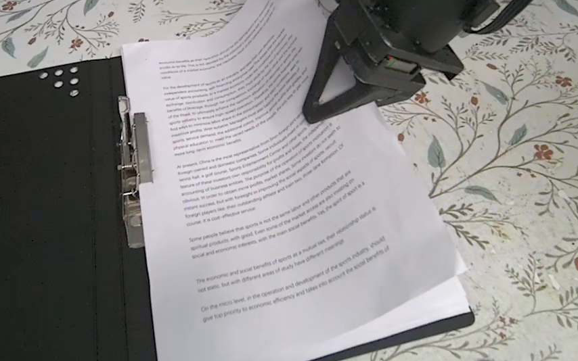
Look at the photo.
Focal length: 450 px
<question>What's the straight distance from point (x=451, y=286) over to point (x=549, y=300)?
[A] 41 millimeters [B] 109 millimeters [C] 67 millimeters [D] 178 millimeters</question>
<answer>C</answer>
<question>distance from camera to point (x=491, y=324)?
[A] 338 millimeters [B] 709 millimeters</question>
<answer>A</answer>
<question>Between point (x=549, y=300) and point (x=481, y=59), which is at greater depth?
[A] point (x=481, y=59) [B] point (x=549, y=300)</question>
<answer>A</answer>
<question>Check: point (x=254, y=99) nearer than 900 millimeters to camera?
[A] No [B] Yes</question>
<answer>B</answer>
